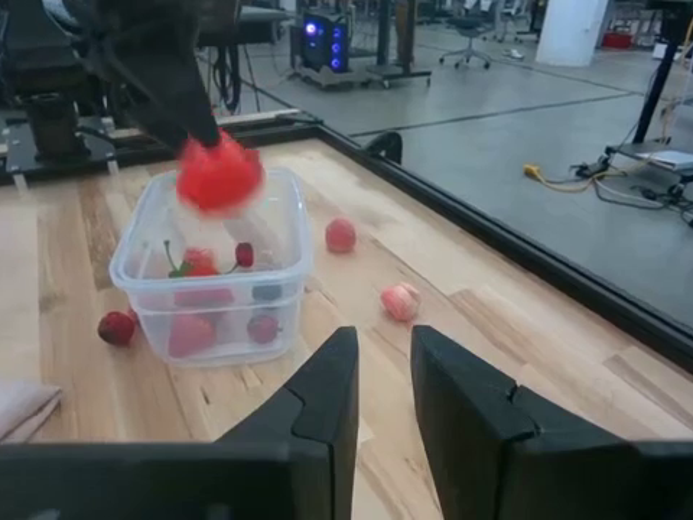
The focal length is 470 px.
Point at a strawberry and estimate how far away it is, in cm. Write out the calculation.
Pixel: (117, 325)
Opposite edges: (98, 322), (133, 334)
Size in pixels = √((133 - 98)² + (334 - 322)²) = 37 px
Actual size ≈ 2.5 cm
Depth = focal length × actual size / size in pixels = 470 × 2.5 / 37 = 31.8 cm
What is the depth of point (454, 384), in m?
0.075
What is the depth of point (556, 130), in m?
3.673
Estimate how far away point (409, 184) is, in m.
0.586
